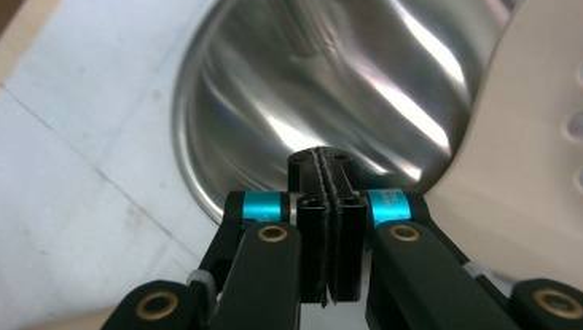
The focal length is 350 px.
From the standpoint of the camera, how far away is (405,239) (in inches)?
2.56

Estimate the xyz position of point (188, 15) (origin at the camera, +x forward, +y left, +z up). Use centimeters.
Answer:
(18.1, 5.4, 7.9)

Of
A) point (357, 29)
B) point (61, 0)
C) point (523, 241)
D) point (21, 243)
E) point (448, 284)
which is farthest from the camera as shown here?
point (61, 0)

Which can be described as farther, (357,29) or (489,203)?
(357,29)

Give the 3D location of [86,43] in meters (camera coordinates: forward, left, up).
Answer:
(0.210, 0.127, 0.075)

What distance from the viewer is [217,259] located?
0.072 meters

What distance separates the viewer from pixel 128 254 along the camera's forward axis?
5.72 inches

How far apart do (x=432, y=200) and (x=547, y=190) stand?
0.076 ft

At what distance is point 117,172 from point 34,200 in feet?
0.197

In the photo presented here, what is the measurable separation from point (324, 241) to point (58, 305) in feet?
0.473

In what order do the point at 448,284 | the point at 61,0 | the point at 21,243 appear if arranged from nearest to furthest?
the point at 448,284, the point at 21,243, the point at 61,0

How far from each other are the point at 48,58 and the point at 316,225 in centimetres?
23.7

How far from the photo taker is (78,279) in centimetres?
15.2

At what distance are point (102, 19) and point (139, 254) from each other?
155 mm

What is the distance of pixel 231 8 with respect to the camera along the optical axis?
16.0 cm

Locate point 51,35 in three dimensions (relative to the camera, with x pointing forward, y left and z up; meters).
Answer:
(0.229, 0.164, 0.088)

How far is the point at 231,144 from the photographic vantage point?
137 mm

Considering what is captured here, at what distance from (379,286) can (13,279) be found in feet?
0.617

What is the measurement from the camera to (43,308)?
154 millimetres

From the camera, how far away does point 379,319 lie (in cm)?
7.2

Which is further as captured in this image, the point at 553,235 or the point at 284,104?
the point at 284,104

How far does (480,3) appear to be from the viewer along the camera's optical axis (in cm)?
11.5

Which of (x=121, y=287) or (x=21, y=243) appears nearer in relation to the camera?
(x=121, y=287)
